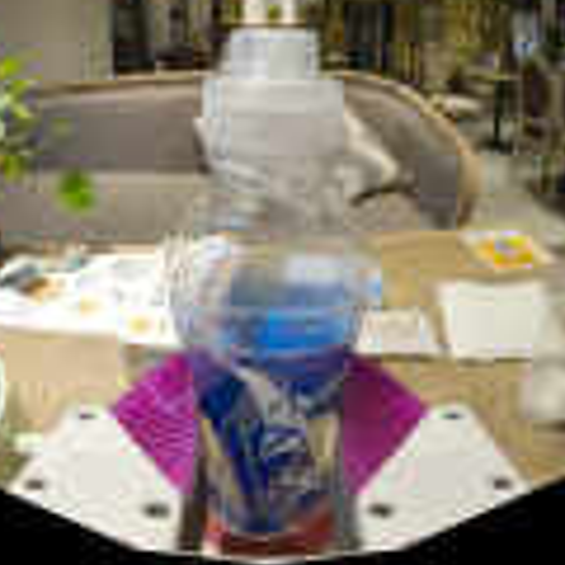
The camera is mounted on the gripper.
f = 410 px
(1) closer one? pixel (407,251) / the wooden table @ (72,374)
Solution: The wooden table @ (72,374)
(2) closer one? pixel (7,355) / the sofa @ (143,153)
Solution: Pixel (7,355)
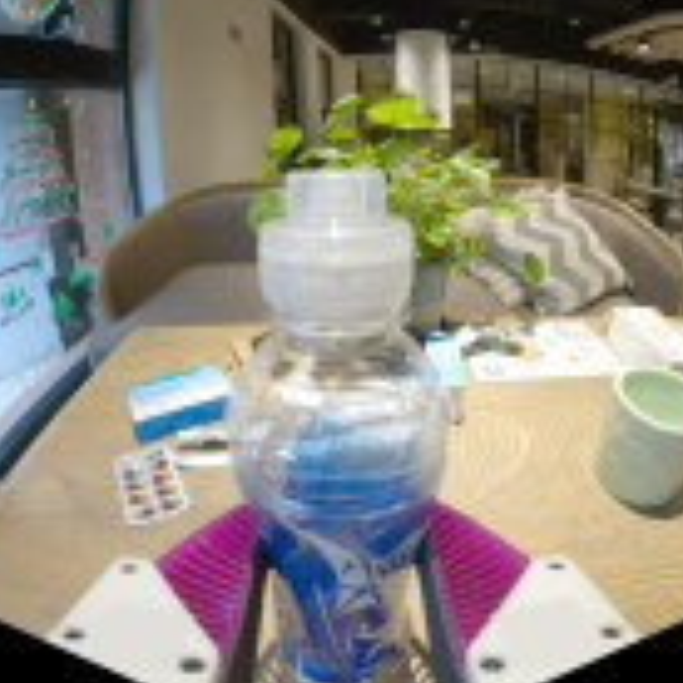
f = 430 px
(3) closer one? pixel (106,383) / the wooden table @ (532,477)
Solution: The wooden table @ (532,477)
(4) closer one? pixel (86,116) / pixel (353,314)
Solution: Pixel (353,314)
